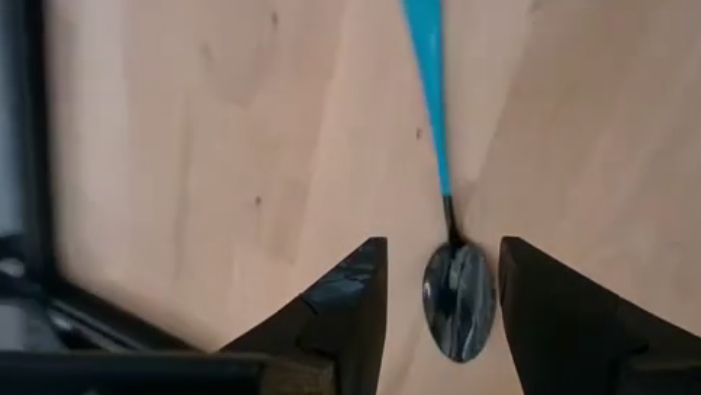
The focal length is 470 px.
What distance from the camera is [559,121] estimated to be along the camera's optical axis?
0.718ft

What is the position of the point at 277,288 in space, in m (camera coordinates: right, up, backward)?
(-0.049, -0.062, -0.331)

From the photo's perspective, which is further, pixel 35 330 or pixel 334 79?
pixel 35 330

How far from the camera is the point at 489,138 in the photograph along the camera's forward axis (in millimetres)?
236

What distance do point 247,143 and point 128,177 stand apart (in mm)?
110

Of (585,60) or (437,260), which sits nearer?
(585,60)

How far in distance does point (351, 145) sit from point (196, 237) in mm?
145

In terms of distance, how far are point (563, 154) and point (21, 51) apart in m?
0.35

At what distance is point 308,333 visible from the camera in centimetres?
6.4

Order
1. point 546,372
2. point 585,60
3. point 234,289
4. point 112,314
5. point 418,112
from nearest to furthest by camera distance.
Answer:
point 546,372 → point 585,60 → point 418,112 → point 234,289 → point 112,314

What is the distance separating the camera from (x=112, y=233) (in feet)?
1.25

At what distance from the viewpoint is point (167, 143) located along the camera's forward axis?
12.86 inches

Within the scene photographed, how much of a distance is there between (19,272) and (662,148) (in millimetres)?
472

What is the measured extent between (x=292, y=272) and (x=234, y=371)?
28.8 centimetres

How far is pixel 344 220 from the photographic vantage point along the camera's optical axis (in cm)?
29.0

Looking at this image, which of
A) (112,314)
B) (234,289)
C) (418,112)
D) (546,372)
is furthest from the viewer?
(112,314)

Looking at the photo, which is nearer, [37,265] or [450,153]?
[450,153]

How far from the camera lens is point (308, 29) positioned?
0.845 ft

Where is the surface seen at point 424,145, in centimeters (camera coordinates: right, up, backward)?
(4.1, 2.8, -25.2)

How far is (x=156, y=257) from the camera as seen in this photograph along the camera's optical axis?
370 mm

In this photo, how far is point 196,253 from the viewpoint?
0.35m

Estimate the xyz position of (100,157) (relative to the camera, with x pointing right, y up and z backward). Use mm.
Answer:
(-179, 29, -357)

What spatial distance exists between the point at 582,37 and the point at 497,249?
11.7cm
